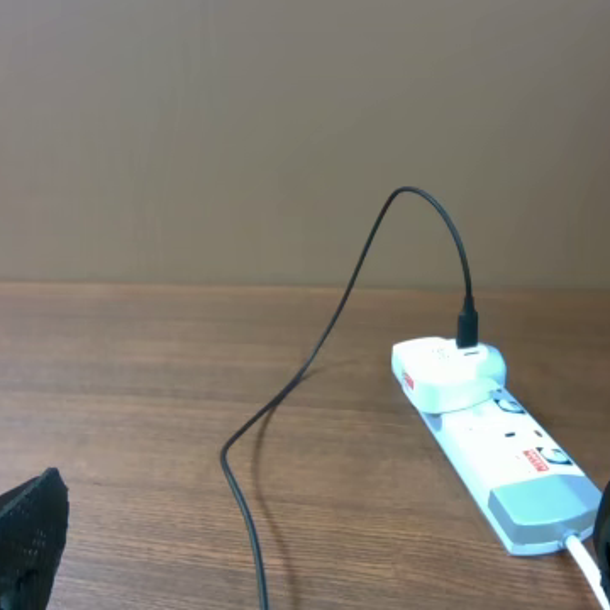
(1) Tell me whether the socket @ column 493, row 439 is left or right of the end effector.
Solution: right
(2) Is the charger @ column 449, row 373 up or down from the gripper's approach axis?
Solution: down
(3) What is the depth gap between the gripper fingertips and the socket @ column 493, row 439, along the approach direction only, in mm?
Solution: 208
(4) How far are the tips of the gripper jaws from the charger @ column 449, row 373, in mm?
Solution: 282
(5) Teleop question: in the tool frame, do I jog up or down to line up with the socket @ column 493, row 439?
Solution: down
